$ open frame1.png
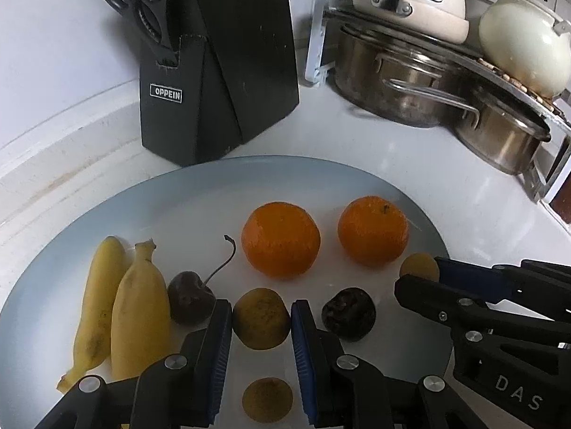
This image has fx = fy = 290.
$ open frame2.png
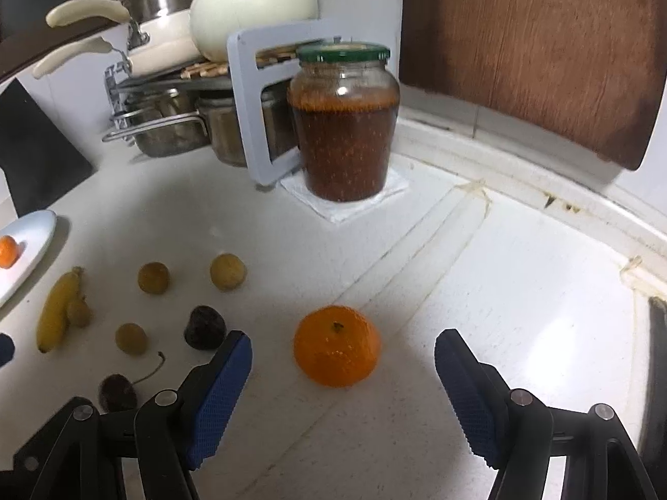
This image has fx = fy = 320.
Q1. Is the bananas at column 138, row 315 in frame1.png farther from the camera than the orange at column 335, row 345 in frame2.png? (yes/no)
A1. no

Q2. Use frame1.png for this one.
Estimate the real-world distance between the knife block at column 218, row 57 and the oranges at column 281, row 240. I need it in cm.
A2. 14.3 centimetres

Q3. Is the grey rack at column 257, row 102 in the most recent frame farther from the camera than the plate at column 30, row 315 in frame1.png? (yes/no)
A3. yes

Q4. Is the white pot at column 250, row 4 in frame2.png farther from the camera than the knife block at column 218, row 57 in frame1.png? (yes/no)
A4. yes

